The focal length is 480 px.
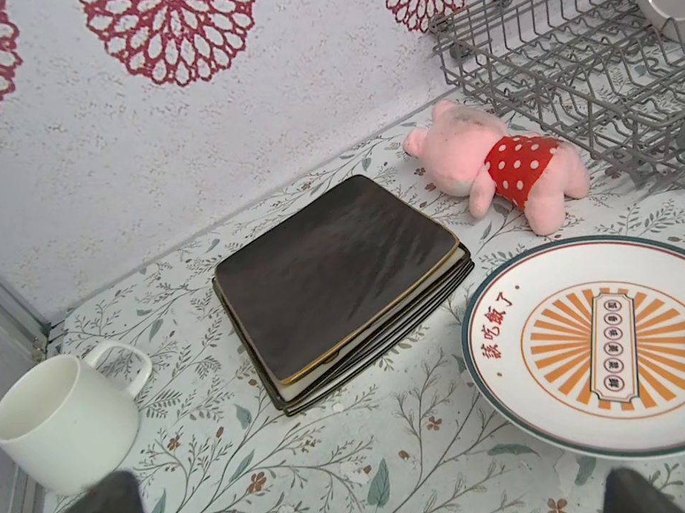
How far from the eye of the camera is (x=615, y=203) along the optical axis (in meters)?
0.48

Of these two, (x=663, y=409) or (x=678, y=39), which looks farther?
(x=678, y=39)

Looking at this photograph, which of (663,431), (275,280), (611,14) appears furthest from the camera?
(611,14)

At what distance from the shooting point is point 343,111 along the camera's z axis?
2.505 feet

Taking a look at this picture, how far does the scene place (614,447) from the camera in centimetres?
25.1

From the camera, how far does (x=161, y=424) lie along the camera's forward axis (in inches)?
19.64

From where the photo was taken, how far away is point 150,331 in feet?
2.00

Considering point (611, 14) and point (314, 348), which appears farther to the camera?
point (611, 14)

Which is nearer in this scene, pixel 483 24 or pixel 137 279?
pixel 137 279

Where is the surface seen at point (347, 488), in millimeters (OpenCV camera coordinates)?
(5, 165, 385)

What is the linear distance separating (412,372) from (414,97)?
0.51 meters

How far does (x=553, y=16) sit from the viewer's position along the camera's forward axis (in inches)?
31.06

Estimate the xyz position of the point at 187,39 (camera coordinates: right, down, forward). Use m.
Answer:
(-0.202, -0.269, 0.635)

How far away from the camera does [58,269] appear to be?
2.359 feet

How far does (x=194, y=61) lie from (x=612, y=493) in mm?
679

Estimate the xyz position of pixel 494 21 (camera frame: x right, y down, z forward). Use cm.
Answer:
(25.2, -36.8, 76.1)

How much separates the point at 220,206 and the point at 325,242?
30.7 centimetres

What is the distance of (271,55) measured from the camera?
0.68 metres

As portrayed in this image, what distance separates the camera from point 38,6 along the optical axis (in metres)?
0.56

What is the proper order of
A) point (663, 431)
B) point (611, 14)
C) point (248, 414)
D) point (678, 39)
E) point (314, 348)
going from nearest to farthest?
1. point (663, 431)
2. point (314, 348)
3. point (248, 414)
4. point (678, 39)
5. point (611, 14)

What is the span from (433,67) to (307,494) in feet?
2.09

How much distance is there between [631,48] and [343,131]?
0.45 meters

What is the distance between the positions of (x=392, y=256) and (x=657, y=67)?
18.23 inches
